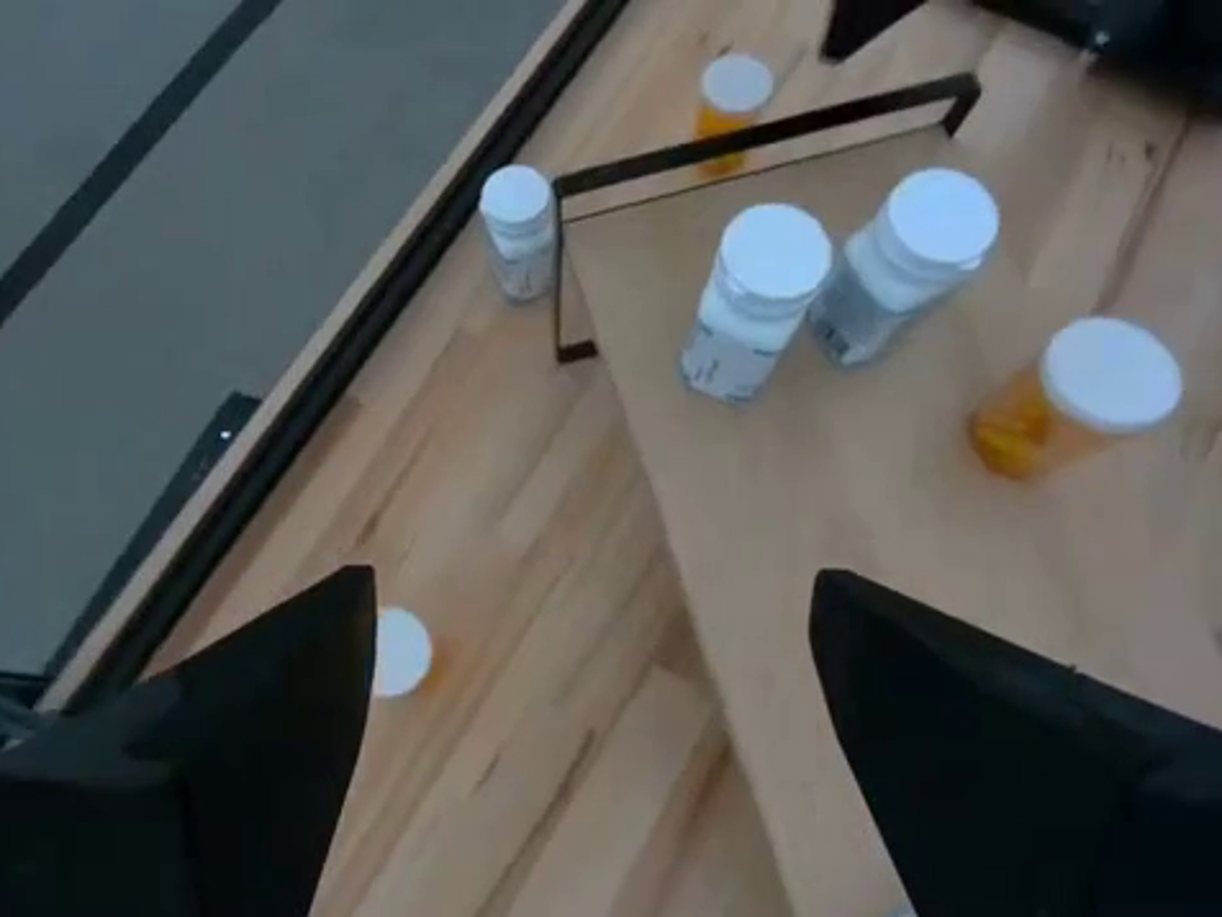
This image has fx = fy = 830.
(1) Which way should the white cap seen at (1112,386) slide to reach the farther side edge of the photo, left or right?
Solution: left
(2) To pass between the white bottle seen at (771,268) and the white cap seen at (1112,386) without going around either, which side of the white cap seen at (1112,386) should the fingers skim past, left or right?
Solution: left
